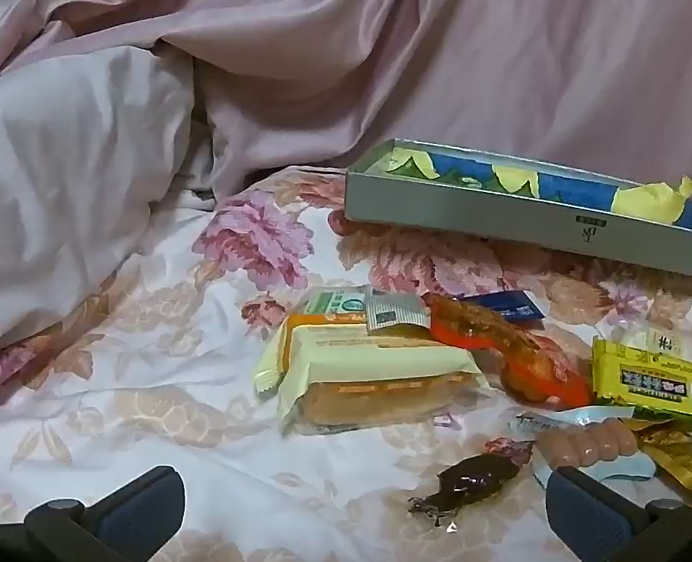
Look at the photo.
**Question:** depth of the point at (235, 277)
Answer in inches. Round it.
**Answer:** Its depth is about 17 in.

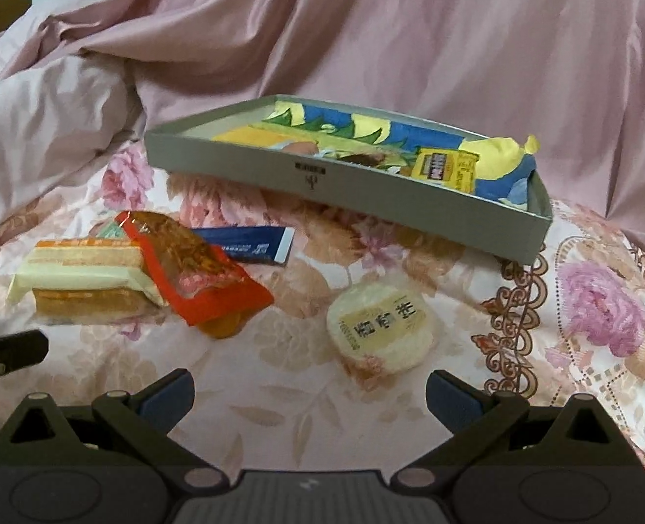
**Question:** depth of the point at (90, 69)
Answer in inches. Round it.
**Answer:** Its depth is about 14 in.

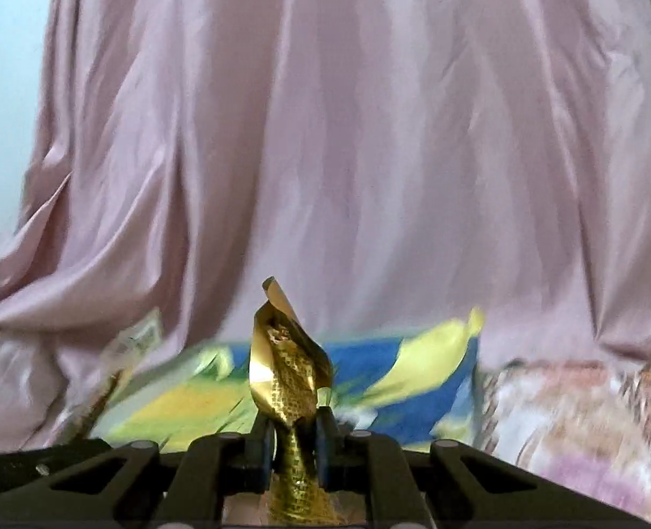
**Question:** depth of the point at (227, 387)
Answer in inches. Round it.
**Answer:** Its depth is about 16 in.

